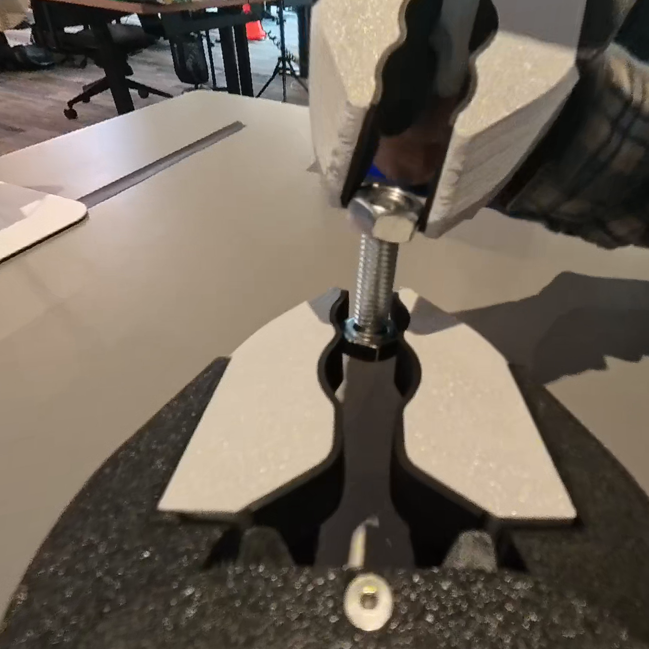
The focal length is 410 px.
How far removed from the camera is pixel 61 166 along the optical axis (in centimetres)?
51.3

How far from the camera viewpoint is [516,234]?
1.336 feet

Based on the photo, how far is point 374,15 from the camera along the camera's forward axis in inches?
3.97

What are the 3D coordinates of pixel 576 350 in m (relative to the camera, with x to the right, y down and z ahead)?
(0.191, 0.019, 0.280)

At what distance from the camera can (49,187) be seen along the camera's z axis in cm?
46.9

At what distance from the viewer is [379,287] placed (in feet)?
0.35

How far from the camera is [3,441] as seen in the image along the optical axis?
0.787 feet

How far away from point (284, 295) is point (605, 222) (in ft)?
0.77

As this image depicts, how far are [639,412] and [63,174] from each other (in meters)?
0.60

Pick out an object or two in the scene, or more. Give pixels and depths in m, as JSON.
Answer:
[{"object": "dark nut", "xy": [369, 337], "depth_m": 0.112}, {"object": "bolt", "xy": [374, 285], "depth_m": 0.106}]

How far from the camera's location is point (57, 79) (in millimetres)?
3642

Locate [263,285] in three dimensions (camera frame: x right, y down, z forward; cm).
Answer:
(-4.5, -3.3, 34.2)

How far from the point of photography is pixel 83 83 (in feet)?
11.75
